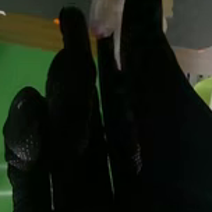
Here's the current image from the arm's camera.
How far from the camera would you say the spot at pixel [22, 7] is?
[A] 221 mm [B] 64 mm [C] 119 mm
[A] 221 mm

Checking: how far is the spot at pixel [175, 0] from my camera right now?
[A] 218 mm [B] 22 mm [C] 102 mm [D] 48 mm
[A] 218 mm

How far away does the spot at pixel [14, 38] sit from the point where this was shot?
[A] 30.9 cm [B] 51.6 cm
[A] 30.9 cm

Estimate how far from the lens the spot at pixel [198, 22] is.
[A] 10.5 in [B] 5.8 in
[A] 10.5 in

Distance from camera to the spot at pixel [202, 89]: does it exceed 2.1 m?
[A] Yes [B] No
[A] Yes

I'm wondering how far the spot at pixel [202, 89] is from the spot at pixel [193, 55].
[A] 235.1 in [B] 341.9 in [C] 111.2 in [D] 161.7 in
[C] 111.2 in

